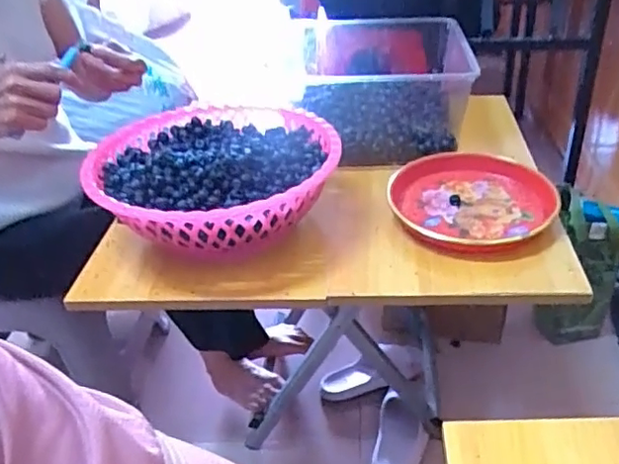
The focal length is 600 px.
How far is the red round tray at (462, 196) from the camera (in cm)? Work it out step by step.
Endpoints: (387, 200), (559, 200)
Physical size ≈ 23.0 cm
Size in the image = 559 - 387 = 172 px
Depth = focal length * physical size / size in the image = 600 * 23.0 / 172 = 80.2 cm
